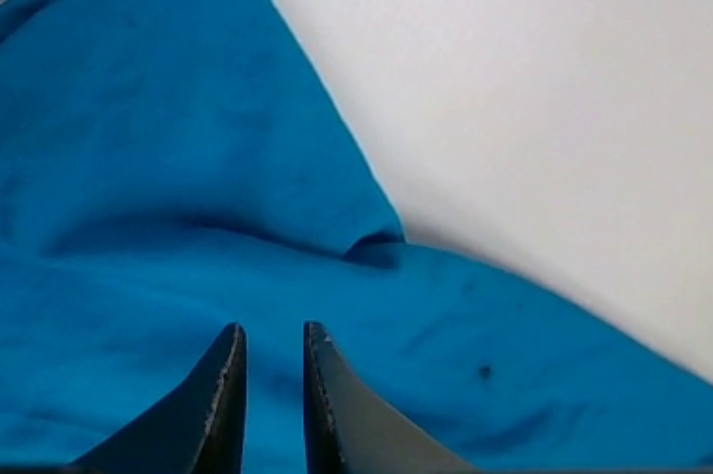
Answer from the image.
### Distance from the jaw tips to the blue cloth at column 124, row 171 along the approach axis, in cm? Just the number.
7.5

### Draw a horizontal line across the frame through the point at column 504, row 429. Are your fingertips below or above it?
above

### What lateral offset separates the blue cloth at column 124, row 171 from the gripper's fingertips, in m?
left by 0.044

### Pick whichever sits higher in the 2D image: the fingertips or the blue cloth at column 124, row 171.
the blue cloth at column 124, row 171

